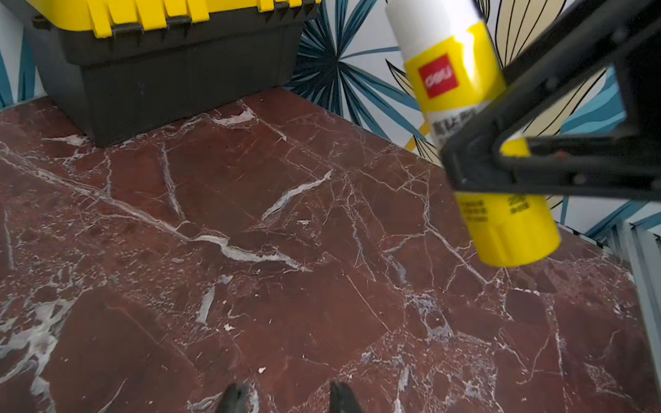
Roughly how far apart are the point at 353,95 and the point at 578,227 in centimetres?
38.2

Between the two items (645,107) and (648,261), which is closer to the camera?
(645,107)

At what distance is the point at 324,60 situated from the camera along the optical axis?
1.966 feet

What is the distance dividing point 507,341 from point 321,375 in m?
0.183

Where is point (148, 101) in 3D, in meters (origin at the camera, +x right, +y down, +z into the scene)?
(-0.208, -0.112, 0.379)

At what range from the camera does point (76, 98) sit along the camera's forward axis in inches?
13.34

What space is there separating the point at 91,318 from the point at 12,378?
0.055 metres

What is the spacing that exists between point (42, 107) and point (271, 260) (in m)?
0.338

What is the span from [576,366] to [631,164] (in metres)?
0.322

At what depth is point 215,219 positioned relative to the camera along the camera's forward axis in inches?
13.78

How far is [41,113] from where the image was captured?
14.93 inches

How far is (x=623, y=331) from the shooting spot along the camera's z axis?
1.330ft

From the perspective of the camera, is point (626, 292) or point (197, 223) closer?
point (197, 223)

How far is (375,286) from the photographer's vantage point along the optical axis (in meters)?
0.352

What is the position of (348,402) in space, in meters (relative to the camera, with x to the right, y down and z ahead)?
(0.003, 0.043, 0.086)

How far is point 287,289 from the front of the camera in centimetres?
32.1

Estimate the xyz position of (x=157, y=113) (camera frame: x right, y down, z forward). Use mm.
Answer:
(-209, -105, 402)

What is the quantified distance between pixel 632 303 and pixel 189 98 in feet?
1.821

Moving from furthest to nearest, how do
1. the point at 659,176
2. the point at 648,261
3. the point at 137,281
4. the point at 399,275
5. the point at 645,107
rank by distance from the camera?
the point at 648,261
the point at 399,275
the point at 137,281
the point at 645,107
the point at 659,176

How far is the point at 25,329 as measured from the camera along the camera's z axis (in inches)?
9.12

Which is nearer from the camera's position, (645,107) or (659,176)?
(659,176)

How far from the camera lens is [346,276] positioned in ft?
1.149

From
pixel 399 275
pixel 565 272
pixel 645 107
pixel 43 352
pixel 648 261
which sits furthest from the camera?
pixel 648 261
